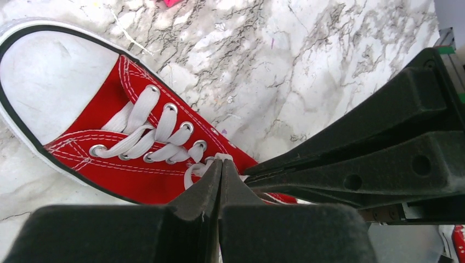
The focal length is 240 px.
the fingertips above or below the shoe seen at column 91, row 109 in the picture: below
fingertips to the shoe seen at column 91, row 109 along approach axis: 1.6 cm
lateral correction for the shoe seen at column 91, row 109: left
